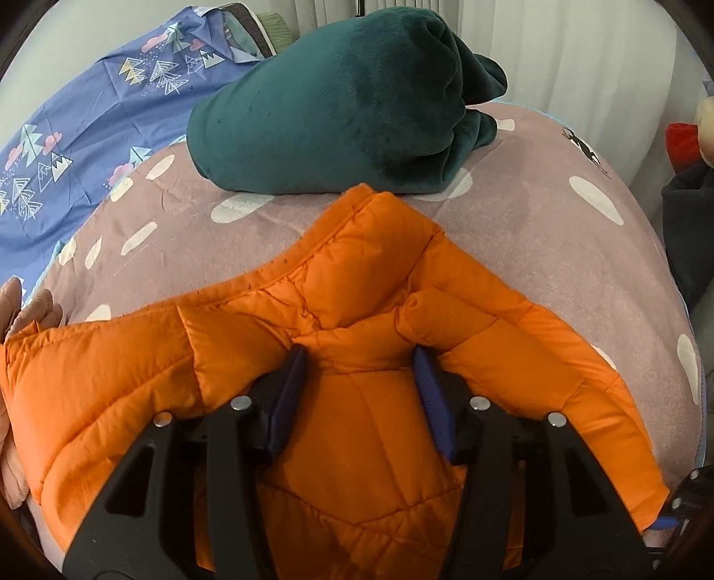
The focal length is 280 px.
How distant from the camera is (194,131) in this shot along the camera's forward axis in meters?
0.219

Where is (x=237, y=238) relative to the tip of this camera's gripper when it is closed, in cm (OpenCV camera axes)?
(-10.0, -7.4, 8.2)

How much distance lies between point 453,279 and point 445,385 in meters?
0.053

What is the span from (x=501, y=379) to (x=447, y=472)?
0.040 m

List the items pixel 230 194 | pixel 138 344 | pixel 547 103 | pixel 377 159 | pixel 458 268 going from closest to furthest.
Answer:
1. pixel 138 344
2. pixel 458 268
3. pixel 377 159
4. pixel 230 194
5. pixel 547 103

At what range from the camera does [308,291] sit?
0.116 m

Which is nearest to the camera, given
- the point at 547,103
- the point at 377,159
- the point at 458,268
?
the point at 458,268

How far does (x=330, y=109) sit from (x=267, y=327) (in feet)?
0.386

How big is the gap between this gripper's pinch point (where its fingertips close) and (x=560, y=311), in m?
0.131

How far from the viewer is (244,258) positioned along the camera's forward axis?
194mm

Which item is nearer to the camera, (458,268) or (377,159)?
(458,268)

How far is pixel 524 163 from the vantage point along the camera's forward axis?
0.240 meters

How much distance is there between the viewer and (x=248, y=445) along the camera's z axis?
0.063 meters

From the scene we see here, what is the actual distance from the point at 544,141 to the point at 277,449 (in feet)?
1.438

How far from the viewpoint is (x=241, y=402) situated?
0.074 meters

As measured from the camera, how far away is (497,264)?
0.530ft

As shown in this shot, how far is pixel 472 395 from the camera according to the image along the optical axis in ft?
0.258

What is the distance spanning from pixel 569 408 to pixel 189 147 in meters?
0.366

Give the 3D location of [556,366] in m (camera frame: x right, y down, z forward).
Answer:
(0.079, 0.032, 0.085)

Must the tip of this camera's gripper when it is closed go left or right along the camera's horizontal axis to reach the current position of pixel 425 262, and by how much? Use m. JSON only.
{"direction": "right", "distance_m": 0.032}

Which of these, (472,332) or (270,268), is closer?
(472,332)

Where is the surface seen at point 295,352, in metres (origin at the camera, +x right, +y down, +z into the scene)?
(-0.025, 0.027, 0.106)

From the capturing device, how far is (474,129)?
216 mm

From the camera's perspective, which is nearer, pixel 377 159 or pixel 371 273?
pixel 371 273

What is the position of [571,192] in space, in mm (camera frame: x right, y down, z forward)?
(226, -98, 212)

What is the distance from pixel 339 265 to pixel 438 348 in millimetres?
52

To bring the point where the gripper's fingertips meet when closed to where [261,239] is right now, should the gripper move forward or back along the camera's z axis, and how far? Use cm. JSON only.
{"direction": "forward", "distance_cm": 7.2}
